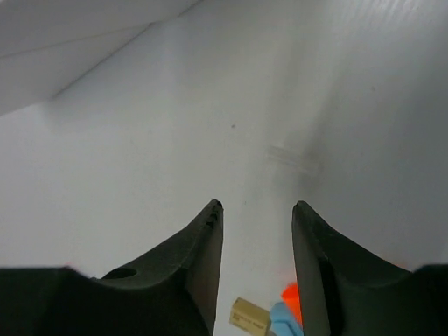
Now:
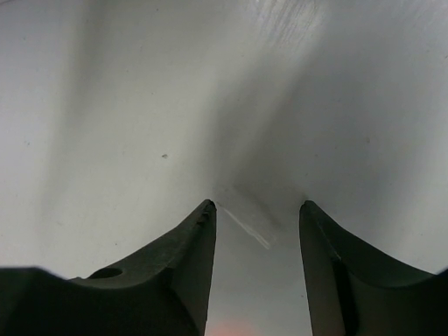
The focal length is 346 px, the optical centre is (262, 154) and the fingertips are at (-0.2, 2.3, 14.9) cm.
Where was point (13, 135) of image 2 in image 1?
[142, 127]
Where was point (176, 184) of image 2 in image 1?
[243, 146]
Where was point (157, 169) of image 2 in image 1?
[229, 137]
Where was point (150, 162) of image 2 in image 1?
[223, 132]
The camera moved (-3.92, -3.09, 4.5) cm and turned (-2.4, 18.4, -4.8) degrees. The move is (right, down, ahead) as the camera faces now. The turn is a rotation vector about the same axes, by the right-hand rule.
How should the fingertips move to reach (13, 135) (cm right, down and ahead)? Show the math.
Same point in image 1: (142, 127)
Lens distortion: small
Without the rotation = (142, 127) rotated by (2.4, -18.4, 4.8) degrees = (-1, 88)
Parallax in y = 88 - 135 = -47 px
Pixels from centre = 88 - 154 = -66 px
Depth = (focal length × move down - pixels from centre × move ahead) / parallax = (346 × (-3.09) - (-66) × 4.5) / (-47) = (-1069.14 - (-297)) / (-47) = -772.14 / (-47) = 16.4 cm
Right of the camera ≈ -12.0 cm
Down from the camera ≈ -0.9 cm
From the fingertips = (right, down, depth) - fingertips = (-12.0, -0.9, 16.4) - (-0.2, 2.3, 14.9) = (-11.8, -3.2, 1.5) cm
Would closing now pinch that exact spot? no
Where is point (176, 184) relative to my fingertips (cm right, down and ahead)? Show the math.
Same point in image 1: (243, 146)
Lens distortion: small
Without the rotation = (243, 146) rotated by (2.4, -18.4, 4.8) degrees = (127, 124)
Parallax in y = 124 - 184 = -60 px
Pixels from centre = 124 - 154 = -30 px
Depth = (focal length × move down - pixels from centre × move ahead) / parallax = (346 × (-3.09) - (-30) × 4.5) / (-60) = (-1069.14 - (-135)) / (-60) = -934.14 / (-60) = 15.6 cm
Right of the camera = (x - centre x) × depth / focal length = (176 - 262) × 15.6 / 346 = -3.9 cm
Down from the camera = (y - centre y) × depth / focal length = (184 - 154) × 15.6 / 346 = 1.4 cm
From the fingertips = (right, down, depth) - fingertips = (-3.9, 1.4, 15.6) - (-0.2, 2.3, 14.9) = (-3.7, -0.9, 0.7) cm
Would closing now pinch that exact spot? maybe
